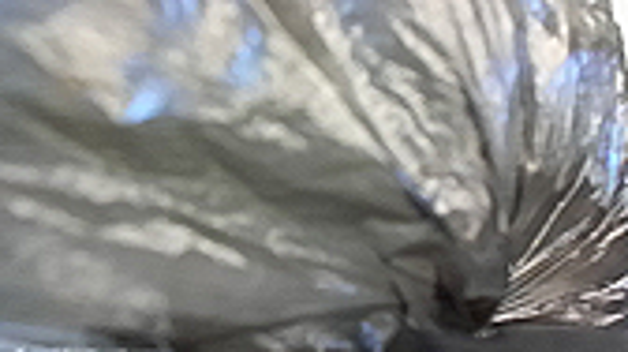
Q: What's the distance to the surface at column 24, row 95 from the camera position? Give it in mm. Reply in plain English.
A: Measured from the camera, the surface at column 24, row 95 is 81 mm away.
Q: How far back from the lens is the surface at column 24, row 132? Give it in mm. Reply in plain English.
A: The camera is separated from the surface at column 24, row 132 by 75 mm.
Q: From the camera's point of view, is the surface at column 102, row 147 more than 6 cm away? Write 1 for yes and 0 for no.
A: 1
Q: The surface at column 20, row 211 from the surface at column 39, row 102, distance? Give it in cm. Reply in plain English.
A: Between the surface at column 20, row 211 and the surface at column 39, row 102, the distance is 3.0 cm.
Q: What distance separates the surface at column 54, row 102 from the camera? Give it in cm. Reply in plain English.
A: Along the camera's viewing axis, the surface at column 54, row 102 is 8.5 cm out.
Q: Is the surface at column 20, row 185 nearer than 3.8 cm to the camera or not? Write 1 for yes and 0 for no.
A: 0
